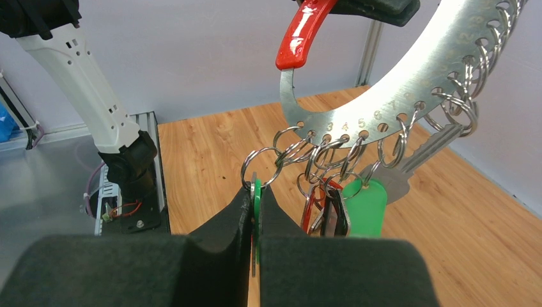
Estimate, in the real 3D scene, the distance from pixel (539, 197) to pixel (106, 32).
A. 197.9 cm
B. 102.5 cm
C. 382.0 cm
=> B. 102.5 cm
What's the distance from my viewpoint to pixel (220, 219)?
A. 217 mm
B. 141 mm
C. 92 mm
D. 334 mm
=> C. 92 mm
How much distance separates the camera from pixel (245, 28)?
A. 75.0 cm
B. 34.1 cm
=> A. 75.0 cm
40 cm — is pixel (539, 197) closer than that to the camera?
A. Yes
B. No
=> B. No
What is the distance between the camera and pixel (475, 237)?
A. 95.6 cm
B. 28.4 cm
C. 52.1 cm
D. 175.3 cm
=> C. 52.1 cm
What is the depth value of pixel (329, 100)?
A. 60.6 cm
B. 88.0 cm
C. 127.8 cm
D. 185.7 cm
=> B. 88.0 cm
